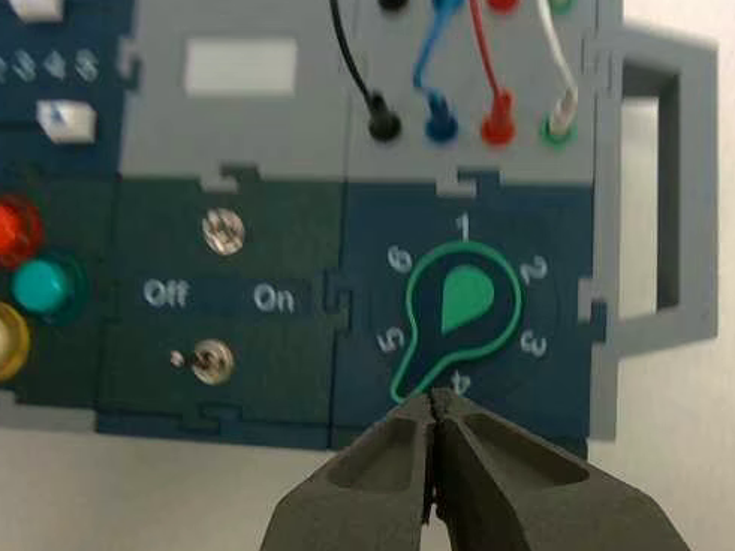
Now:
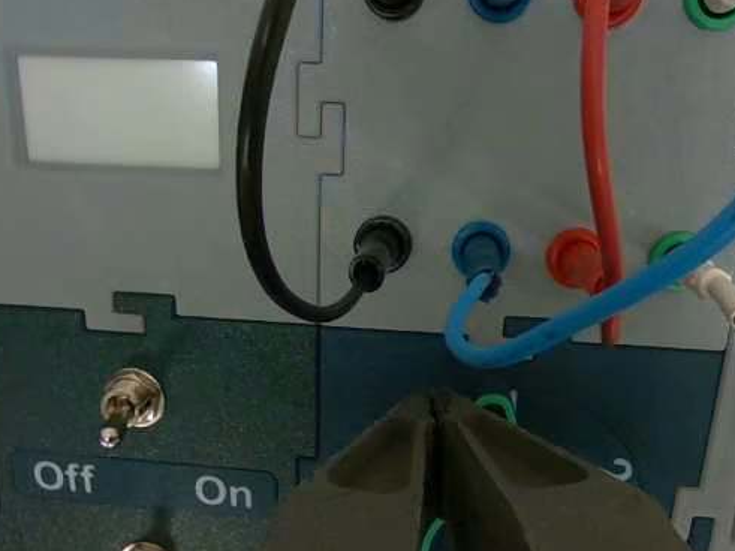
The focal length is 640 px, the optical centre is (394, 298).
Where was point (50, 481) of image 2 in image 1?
[154, 295]
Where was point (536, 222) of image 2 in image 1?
[472, 112]
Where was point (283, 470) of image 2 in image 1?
[315, 281]
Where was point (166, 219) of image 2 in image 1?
[259, 122]
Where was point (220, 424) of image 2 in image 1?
[277, 248]
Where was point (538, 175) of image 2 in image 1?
[473, 89]
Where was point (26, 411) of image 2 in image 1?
[150, 245]
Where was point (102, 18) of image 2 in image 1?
[238, 21]
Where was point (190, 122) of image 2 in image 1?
[279, 70]
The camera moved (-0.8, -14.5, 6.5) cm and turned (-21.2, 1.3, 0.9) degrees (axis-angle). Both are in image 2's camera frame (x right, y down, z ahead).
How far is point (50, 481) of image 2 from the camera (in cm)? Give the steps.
In image 1: (154, 295)
Lens distortion: small
Without the rotation = (154, 295) rotated by (21.2, -1.3, -0.9) degrees = (117, 49)
Disparity in y = 49 − 481 = -432 px
Pixels from centre = 49 − 298 = -249 px
Depth = (focal length × move down − pixels from centre × move ahead) ÷ disparity = (640 × (-14.5) − (-249) × 6.5) ÷ (-432) = (-9280 − (-1618.5)) ÷ (-432) = -7661.5 ÷ (-432) = 17.7 cm
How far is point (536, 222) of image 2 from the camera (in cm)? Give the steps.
In image 1: (472, 112)
Lens distortion: small
Without the rotation = (472, 112) rotated by (21.2, -1.3, -0.9) degrees = (466, -192)
Disparity in y = -192 − 222 = -414 px
Pixels from centre = -192 − 298 = -490 px
Depth = (focal length × move down − pixels from centre × move ahead) ÷ disparity = (640 × (-14.5) − (-490) × 6.5) ÷ (-414) = (-9280 − (-3185)) ÷ (-414) = -6095 ÷ (-414) = 14.7 cm
